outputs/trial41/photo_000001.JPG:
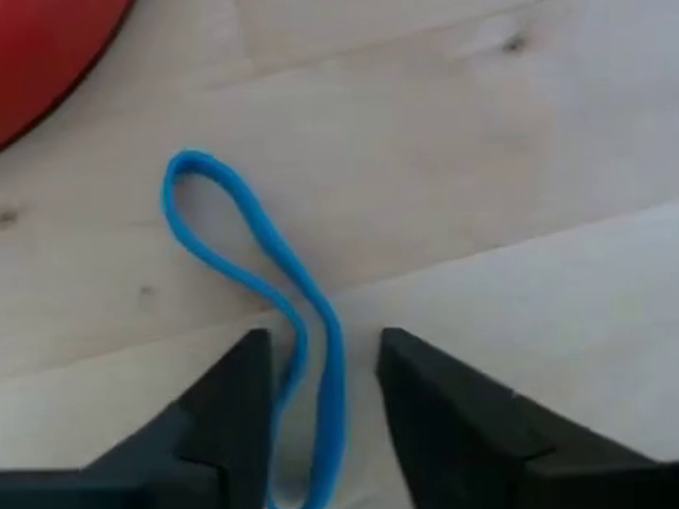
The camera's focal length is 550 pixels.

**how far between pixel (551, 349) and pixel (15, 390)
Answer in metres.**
0.093

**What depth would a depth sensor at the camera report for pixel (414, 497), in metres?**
0.091

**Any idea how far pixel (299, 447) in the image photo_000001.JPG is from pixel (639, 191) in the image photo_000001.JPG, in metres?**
0.072

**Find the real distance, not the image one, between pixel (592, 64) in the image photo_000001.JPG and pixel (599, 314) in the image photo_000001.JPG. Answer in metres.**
0.042

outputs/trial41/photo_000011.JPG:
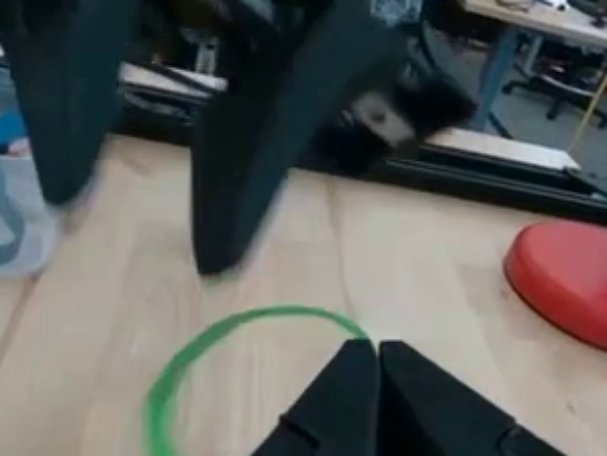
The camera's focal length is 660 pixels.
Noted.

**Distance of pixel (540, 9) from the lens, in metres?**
2.291

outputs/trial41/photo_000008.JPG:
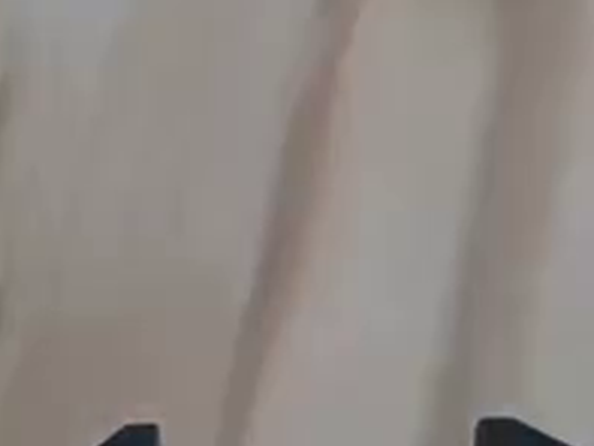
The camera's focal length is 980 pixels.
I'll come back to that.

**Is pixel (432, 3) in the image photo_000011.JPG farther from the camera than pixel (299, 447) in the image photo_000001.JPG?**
Yes.

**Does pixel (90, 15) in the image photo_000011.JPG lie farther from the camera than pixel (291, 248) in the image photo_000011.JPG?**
No.

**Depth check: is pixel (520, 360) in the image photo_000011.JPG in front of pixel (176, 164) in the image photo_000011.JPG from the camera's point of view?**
Yes.

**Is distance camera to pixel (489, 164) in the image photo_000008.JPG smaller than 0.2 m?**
No.

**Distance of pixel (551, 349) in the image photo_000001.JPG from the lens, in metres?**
0.094

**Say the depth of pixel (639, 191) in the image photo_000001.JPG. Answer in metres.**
0.097

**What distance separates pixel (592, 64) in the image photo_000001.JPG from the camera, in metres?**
0.097

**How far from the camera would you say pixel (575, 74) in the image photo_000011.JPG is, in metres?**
3.908

